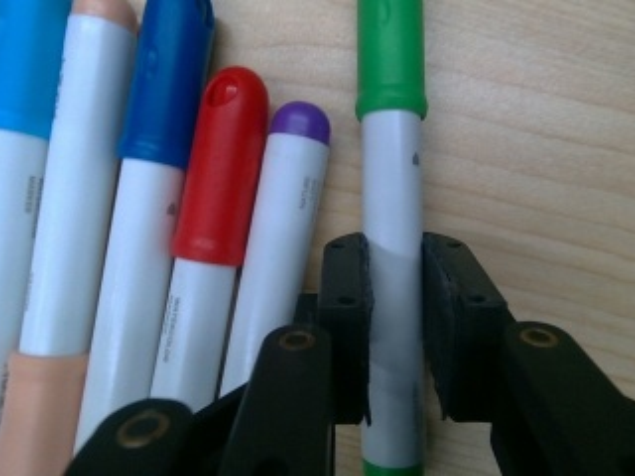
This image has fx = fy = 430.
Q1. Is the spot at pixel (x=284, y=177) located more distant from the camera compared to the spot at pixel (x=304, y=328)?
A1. Yes

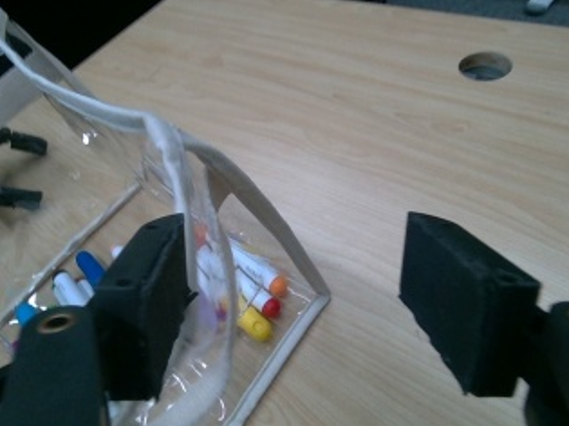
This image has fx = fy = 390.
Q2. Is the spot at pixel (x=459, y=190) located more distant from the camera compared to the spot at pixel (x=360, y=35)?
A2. No

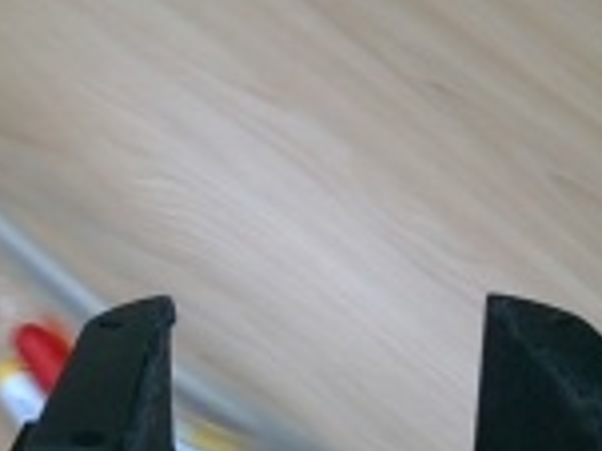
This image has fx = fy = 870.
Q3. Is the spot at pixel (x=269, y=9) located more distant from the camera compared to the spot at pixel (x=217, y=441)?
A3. Yes

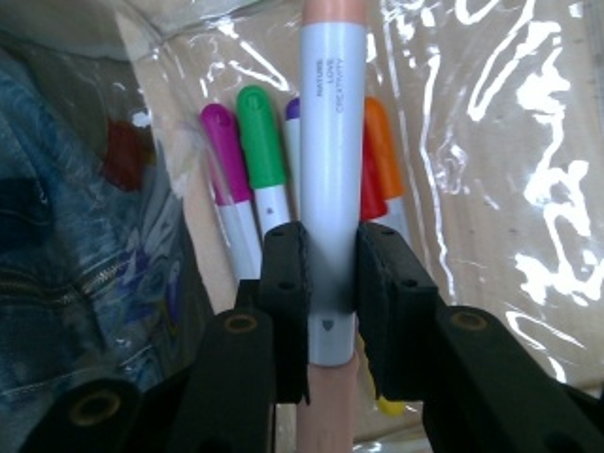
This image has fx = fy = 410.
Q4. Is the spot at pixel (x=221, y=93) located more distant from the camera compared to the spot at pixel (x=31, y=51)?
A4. No

